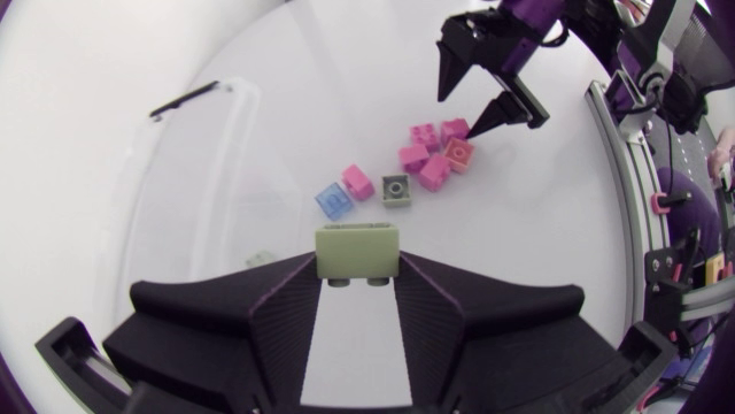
Of the spot at column 408, row 267 and the spot at column 428, row 16, the camera is farther from the spot at column 428, row 16.
The camera sees the spot at column 362, row 62 at a depth of 16 in.
The estimated depth of the spot at column 430, row 130 from the camera is 12 in.
The spot at column 440, row 215 has a depth from the camera of 11 in.
The spot at column 486, row 116 has a depth from the camera of 10 in.
The spot at column 440, row 215 and the spot at column 428, row 16 are 17 in apart.
Going straight from the spot at column 327, row 38 to the spot at column 430, row 130 covers 13 in.
The photo places the spot at column 327, row 38 at a depth of 19 in.
